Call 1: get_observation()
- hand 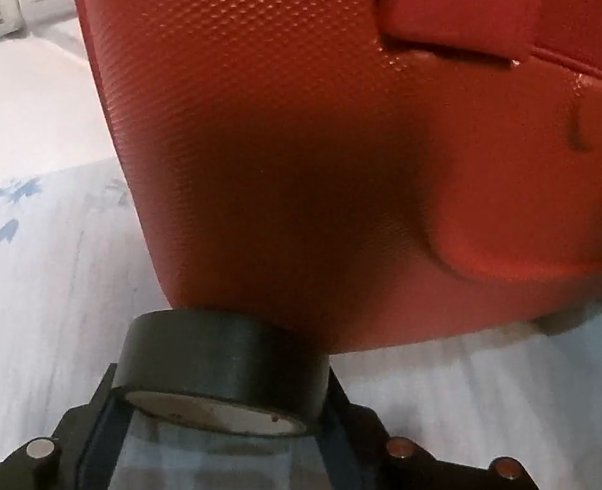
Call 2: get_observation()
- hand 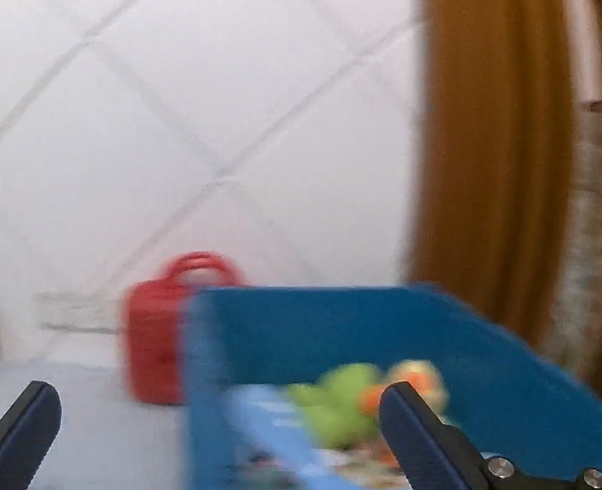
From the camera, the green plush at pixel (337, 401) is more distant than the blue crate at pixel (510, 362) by 12 centimeters.
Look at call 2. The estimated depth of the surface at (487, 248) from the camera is 79 centimeters.
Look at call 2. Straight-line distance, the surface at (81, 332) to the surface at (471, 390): 77 centimeters.
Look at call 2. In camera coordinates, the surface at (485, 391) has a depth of 46 centimeters.
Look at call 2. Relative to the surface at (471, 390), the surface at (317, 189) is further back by 33 centimeters.
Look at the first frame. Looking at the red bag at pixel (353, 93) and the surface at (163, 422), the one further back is the surface at (163, 422).
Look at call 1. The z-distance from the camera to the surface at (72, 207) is 17 centimeters.
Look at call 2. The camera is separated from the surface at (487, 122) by 75 centimeters.
